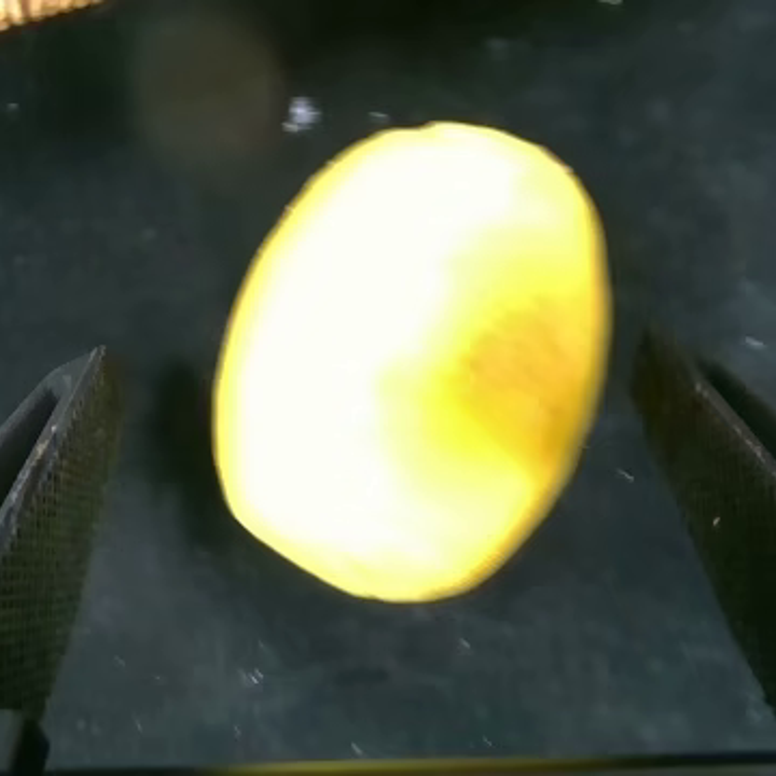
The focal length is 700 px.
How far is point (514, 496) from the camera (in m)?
0.100
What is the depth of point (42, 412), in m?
0.113
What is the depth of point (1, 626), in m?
0.088
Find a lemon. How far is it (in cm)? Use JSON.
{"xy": [406, 395], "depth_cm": 8.9}
